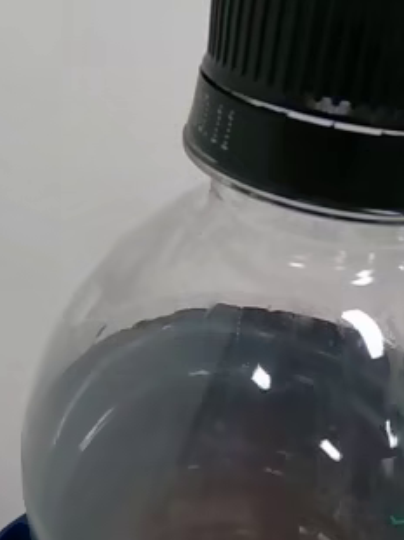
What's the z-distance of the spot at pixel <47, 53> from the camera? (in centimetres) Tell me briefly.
The spot at pixel <47, 53> lies at roughly 20.2 cm from the camera.
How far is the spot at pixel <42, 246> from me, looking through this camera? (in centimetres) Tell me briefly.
Measured from the camera, the spot at pixel <42, 246> is 22.0 cm away.
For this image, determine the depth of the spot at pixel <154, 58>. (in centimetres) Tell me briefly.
From the lens, the spot at pixel <154, 58> is about 22.2 cm away.
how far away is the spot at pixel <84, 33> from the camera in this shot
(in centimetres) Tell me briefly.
From where the picture was taken, the spot at pixel <84, 33> is about 20.7 cm away.
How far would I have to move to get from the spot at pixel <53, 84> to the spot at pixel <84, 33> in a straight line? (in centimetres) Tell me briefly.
From the spot at pixel <53, 84> to the spot at pixel <84, 33> it is 1.8 cm.
